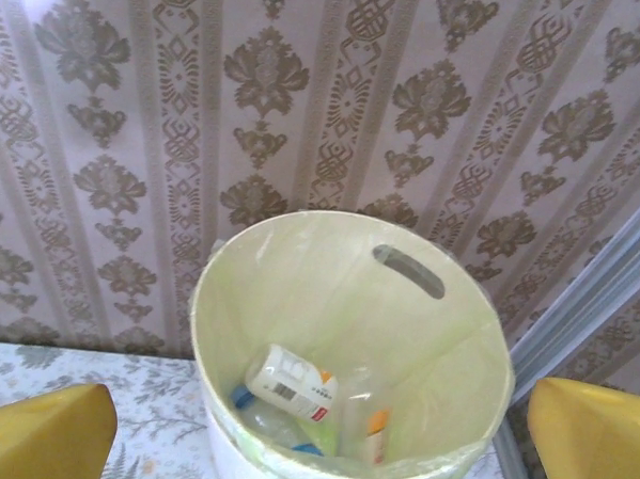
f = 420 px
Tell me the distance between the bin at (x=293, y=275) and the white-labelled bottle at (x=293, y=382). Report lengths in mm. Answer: 136mm
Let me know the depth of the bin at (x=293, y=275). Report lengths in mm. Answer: 453mm
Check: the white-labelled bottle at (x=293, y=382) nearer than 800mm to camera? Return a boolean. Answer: true
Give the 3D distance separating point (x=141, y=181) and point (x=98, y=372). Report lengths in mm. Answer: 316mm
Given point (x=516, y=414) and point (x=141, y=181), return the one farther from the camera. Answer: point (x=516, y=414)
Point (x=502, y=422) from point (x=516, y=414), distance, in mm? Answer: 30mm
